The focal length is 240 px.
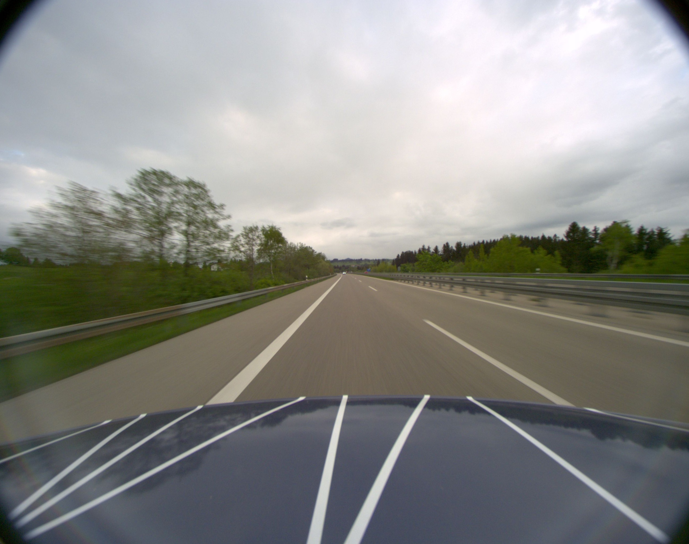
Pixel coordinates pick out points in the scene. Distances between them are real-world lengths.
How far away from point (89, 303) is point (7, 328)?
10.1 feet

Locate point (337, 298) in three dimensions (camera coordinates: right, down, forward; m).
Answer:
(-0.48, 1.50, 14.95)

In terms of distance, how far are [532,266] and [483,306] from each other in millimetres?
36677

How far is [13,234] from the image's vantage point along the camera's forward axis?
13609 mm

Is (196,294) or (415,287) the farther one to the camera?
(415,287)

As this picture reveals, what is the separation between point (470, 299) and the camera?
12.0 metres

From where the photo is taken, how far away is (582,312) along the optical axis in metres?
8.43

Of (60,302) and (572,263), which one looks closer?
(60,302)

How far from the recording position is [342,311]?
400 inches

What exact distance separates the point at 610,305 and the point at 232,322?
11.5 m

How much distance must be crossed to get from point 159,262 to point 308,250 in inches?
1953

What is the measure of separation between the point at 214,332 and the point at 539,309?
444 inches

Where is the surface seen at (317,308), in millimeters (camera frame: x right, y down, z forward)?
(-1330, 1587, 11438)

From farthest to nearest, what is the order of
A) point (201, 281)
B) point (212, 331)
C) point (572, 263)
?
point (572, 263) > point (201, 281) > point (212, 331)

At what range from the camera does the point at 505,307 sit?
9.35 m

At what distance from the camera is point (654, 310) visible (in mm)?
5559

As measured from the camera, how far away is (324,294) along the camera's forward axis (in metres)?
18.3

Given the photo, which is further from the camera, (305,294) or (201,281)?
(201,281)

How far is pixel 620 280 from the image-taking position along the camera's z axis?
20.0 metres

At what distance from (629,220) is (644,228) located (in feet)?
228

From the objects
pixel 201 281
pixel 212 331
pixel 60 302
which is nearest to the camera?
pixel 212 331

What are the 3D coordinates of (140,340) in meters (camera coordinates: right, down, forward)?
(-5.21, 1.66, 6.14)

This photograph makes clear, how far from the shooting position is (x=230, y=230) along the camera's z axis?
20.7 meters
